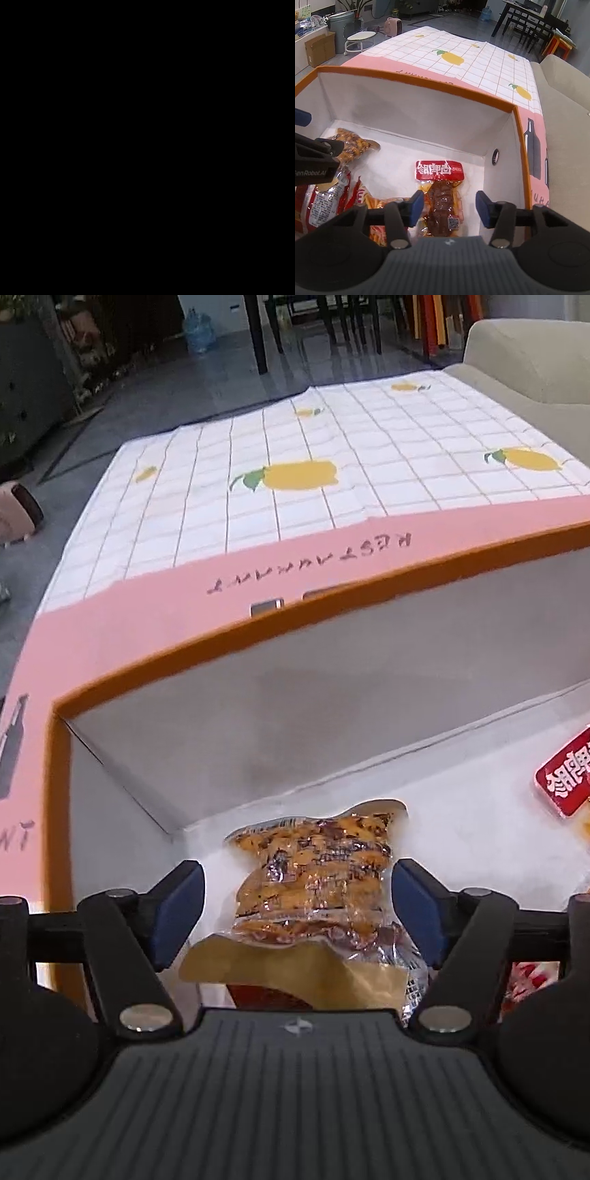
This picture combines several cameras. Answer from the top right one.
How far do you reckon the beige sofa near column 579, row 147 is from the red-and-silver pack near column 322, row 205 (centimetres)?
roughly 57 centimetres
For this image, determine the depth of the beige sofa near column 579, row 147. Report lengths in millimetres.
The beige sofa near column 579, row 147 sits about 368 millimetres away.
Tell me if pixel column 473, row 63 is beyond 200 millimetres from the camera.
yes
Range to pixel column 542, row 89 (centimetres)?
The camera is 54 centimetres from pixel column 542, row 89.
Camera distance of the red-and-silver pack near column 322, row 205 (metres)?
The depth is 0.16 metres.
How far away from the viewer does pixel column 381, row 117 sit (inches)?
I'd estimate 10 inches.
